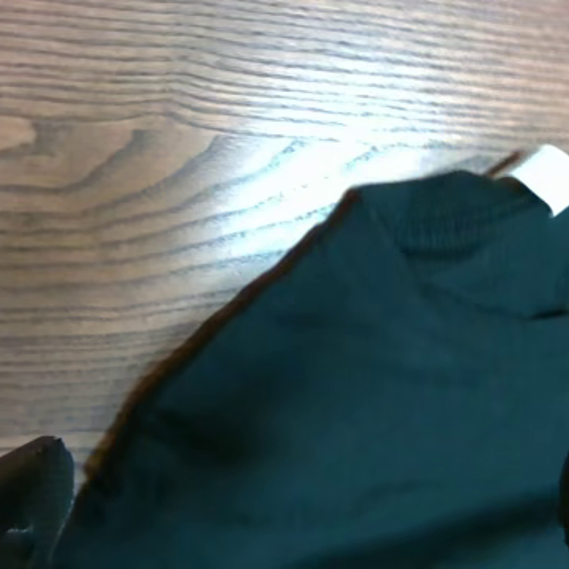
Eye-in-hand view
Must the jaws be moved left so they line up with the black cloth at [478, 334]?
nope
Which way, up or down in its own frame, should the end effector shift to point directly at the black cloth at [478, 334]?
down
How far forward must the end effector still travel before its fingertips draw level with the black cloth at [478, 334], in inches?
5.1 in
